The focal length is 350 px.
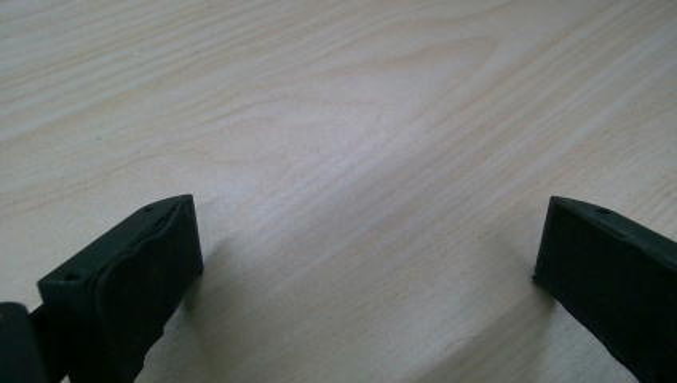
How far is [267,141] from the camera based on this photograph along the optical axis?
115 millimetres

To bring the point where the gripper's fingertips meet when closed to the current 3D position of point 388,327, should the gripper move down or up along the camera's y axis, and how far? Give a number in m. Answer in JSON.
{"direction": "down", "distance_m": 0.028}

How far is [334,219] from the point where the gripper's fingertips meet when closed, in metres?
0.015

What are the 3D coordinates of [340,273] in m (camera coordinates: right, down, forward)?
(0.001, 0.023, 0.095)

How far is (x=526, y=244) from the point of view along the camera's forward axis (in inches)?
3.88

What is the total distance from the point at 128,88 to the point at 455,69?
12.0 centimetres

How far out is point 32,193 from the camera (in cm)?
10.7

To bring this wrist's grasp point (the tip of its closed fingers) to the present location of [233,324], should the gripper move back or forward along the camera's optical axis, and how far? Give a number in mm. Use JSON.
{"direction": "back", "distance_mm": 24}

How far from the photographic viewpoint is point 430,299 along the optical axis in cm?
9.2

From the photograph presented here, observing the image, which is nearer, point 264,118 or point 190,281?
point 190,281

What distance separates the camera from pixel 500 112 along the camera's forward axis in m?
0.119

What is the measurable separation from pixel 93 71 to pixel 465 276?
14.8 cm

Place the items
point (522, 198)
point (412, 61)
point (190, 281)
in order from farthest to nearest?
point (412, 61), point (522, 198), point (190, 281)

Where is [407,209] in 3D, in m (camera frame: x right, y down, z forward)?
(0.021, 0.005, 0.104)

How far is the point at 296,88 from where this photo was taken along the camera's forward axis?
0.408 ft

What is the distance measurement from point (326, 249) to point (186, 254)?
37 millimetres

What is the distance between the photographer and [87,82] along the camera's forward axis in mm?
127

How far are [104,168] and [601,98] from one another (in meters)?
0.170

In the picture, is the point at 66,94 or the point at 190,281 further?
the point at 66,94

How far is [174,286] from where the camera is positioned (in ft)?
0.240

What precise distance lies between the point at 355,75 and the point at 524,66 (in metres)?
0.064

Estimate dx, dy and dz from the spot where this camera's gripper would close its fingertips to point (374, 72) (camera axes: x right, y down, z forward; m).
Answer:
(0.004, -0.051, 0.014)

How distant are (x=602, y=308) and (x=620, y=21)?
0.431 feet

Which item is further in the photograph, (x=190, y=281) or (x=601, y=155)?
(x=601, y=155)

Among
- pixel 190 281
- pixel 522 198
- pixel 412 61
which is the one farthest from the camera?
pixel 412 61

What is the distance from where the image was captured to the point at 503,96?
122 millimetres

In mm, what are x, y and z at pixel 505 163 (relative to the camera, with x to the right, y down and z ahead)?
(53, -9, 110)
